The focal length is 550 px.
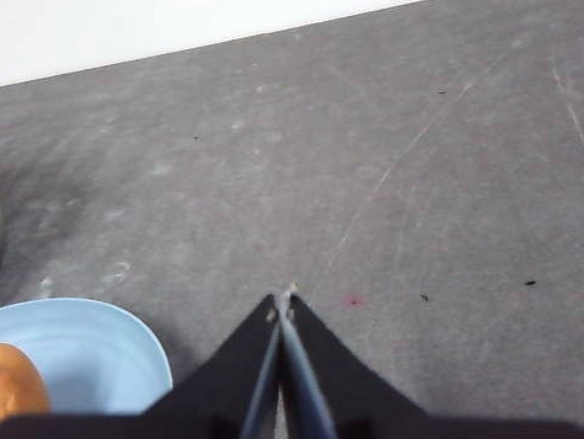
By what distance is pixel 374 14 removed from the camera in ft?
2.301

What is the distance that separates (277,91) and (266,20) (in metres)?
0.211

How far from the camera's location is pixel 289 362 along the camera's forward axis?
0.355 feet

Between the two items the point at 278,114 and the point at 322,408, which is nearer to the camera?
the point at 322,408

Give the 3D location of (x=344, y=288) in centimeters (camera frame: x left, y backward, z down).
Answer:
(-2.9, -30.8, 3.8)

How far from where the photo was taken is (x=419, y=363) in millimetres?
259

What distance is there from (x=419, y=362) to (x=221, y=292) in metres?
0.123

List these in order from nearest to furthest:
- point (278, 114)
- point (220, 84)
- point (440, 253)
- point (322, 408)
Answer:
point (322, 408)
point (440, 253)
point (278, 114)
point (220, 84)

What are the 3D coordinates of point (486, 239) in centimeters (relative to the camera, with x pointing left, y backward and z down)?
(-11.0, -31.6, 1.1)

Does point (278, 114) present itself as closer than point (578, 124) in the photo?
No

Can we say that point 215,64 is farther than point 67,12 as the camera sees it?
No

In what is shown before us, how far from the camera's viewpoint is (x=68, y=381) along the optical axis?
0.290 m

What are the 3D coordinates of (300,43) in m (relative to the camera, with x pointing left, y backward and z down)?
(-0.010, -0.662, -0.212)

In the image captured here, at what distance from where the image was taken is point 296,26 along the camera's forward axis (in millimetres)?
723

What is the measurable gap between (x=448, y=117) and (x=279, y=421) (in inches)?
11.36

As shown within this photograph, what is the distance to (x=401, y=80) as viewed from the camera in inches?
20.36

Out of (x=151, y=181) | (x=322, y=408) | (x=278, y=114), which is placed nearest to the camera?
(x=322, y=408)

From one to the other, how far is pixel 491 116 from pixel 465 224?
0.452 ft

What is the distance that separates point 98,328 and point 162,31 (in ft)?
1.750

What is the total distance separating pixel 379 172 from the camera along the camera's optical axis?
0.395m

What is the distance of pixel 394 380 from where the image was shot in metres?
0.254

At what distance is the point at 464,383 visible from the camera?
0.246 meters

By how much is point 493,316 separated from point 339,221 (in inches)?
4.64
